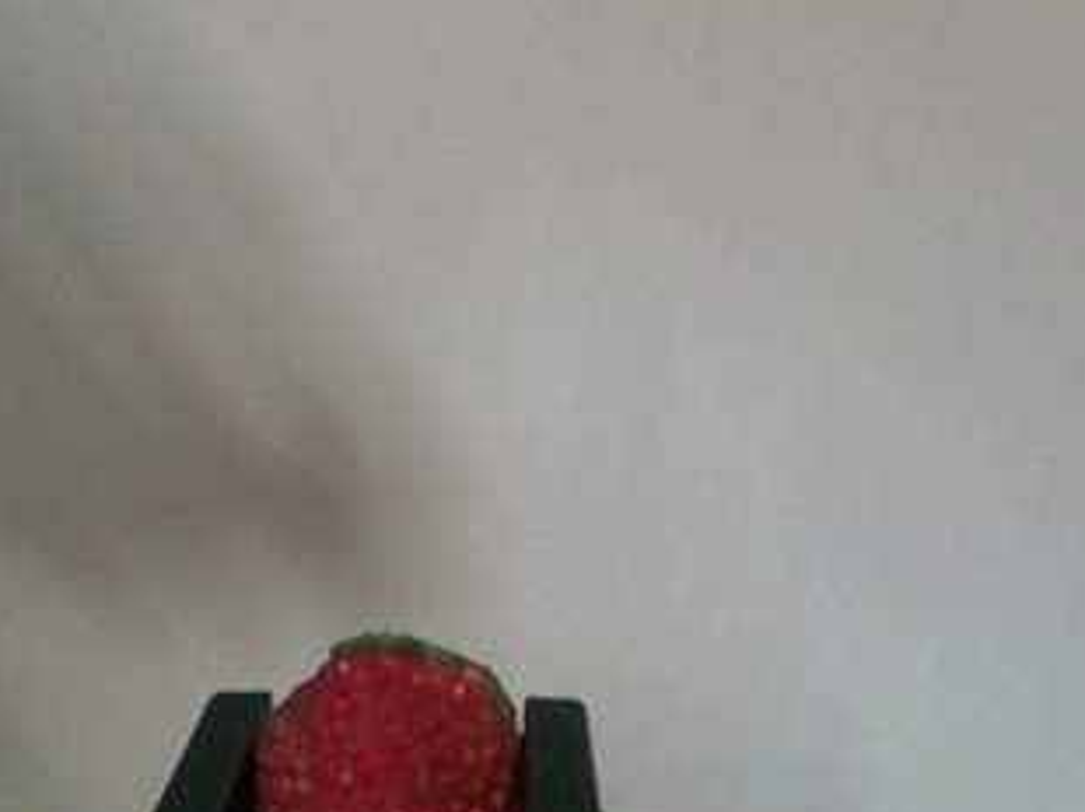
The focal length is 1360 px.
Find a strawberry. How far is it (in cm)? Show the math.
Position in the image: (386, 810)
Endpoints: (257, 799), (519, 799)
Span in the image = 519 − 257 = 262 px
Actual span ≈ 2.7 cm
Depth = focal length × actual span / span in the image = 1360 × 2.7 / 262 = 14.0 cm
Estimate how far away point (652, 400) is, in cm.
20.6
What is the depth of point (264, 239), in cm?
19.7
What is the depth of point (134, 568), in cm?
19.8
